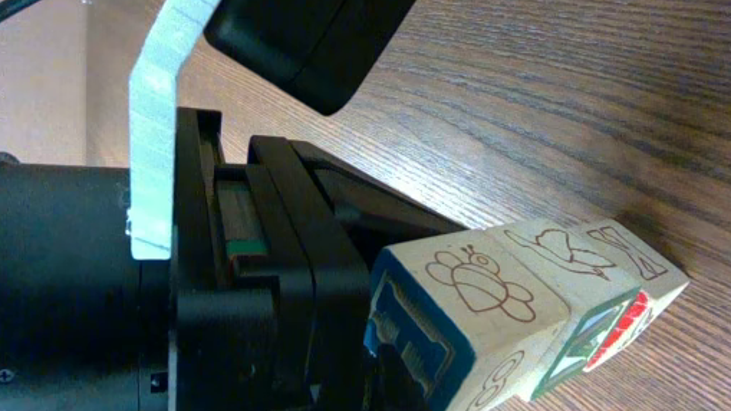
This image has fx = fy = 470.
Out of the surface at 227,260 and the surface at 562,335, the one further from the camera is the surface at 562,335.
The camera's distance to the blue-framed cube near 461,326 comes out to 3.2 inches.
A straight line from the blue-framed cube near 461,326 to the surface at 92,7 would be 32.1 inches long.
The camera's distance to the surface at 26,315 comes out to 3.1 inches.
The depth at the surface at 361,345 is 3.1 inches.
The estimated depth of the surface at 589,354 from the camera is 4.6 inches.
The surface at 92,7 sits 27.4 inches from the camera.
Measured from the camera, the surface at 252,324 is 2.7 inches away.
